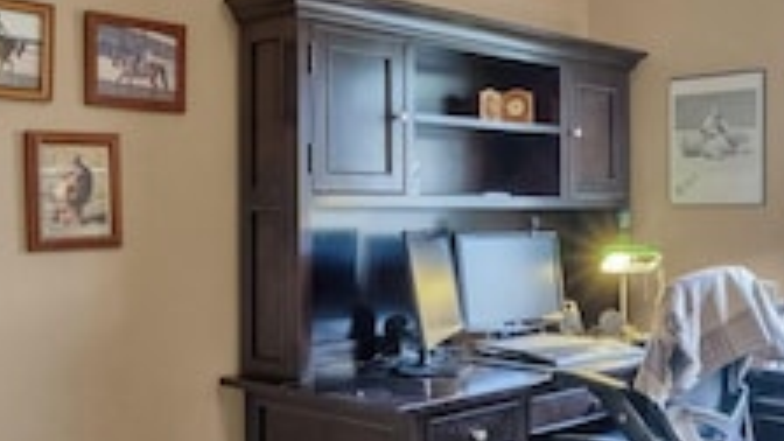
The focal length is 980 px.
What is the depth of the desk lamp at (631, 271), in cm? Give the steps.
Endpoints: (635, 240), (622, 332)
Actual span ≈ 38.7 cm
Span in the image = √((635 − 622)² + (332 − 240)²) = 93 px
Distance from the camera = focal length × actual span ÷ span in the image = 980 × 38.7 ÷ 93 = 407.8 cm
